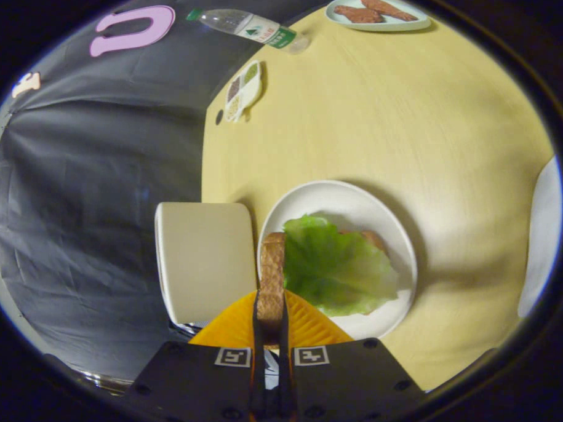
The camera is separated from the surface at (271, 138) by 0.33 metres.
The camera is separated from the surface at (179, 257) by 0.25 metres.
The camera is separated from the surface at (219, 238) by 0.30 metres.
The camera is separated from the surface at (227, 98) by 0.45 metres.
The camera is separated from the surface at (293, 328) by 0.09 metres.
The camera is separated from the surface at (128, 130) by 0.58 metres.
